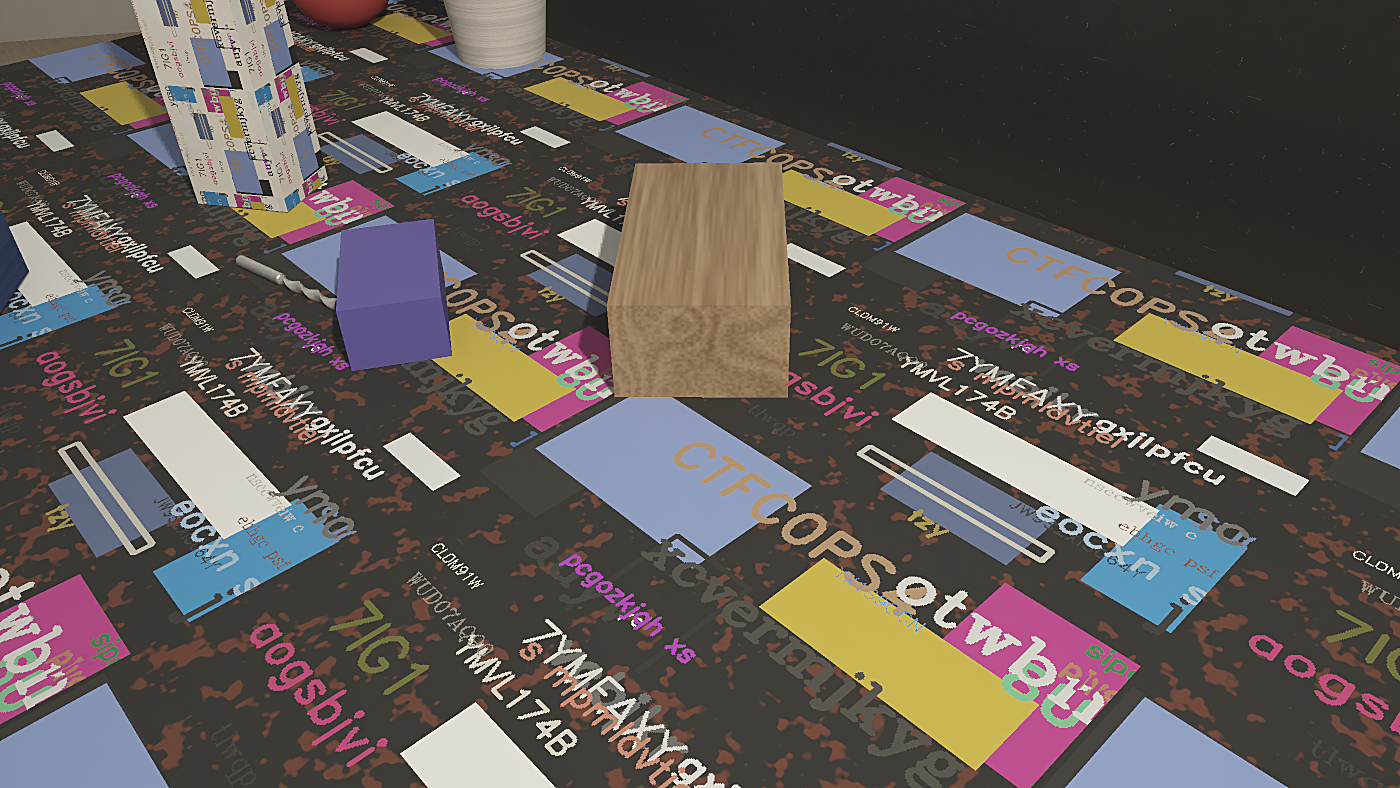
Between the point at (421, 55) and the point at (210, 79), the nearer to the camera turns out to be the point at (210, 79).
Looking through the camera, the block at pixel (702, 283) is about 35.6 centimetres away.
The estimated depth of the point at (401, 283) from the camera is 38.4 centimetres.
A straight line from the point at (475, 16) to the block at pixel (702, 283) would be 34.7 centimetres long.
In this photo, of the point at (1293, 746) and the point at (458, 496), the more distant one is the point at (458, 496).
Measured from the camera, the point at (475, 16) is 61.9 centimetres away.
